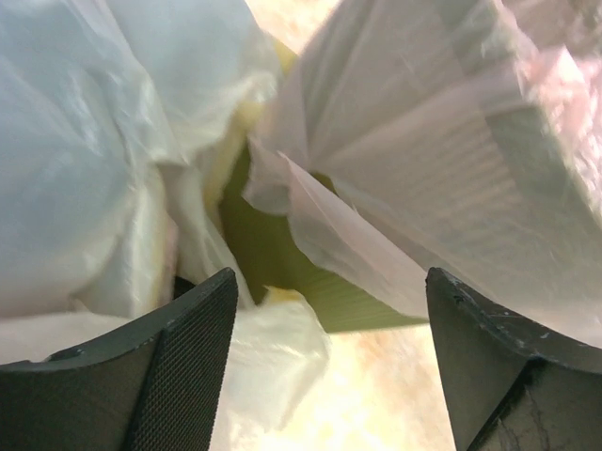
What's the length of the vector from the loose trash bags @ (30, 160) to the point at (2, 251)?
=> 3.3 cm
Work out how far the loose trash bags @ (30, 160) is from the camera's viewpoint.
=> 14.5 cm
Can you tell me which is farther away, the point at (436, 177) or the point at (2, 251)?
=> the point at (436, 177)
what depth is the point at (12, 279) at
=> 15.4 cm
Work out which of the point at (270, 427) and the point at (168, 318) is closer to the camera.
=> the point at (168, 318)
